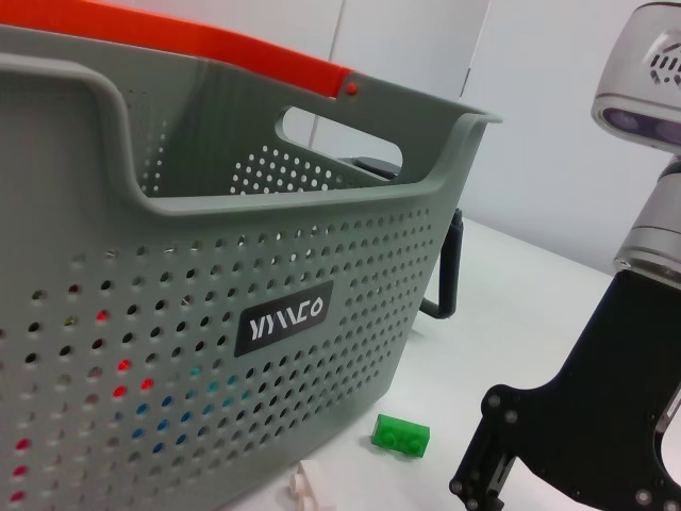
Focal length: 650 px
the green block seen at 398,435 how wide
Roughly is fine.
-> 2 centimetres
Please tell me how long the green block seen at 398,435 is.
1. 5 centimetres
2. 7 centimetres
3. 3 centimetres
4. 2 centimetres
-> 3
